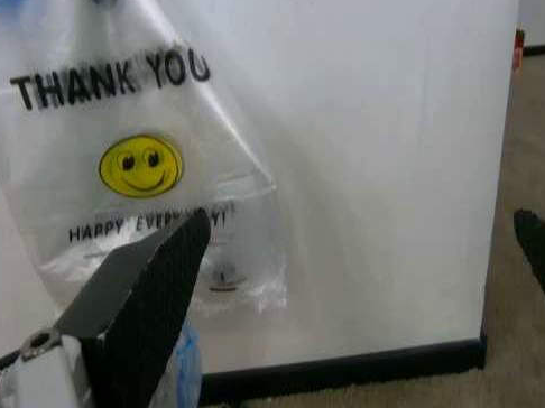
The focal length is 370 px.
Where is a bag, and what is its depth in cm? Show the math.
Position in the image: (112, 131)
Endpoints: (3, 187), (226, 92)
Apparent span = sqrt((226 - 3)**2 + (187 - 92)**2) = 242 px
Real span ~ 29.0 cm
Distance from the camera = focal length * real span / apparent span = 370 * 29.0 / 242 = 44.3 cm
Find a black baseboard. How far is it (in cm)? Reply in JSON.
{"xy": [458, 357], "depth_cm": 65.0}
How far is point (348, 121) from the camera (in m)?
0.498
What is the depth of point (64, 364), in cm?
6.3
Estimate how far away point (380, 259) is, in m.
0.575
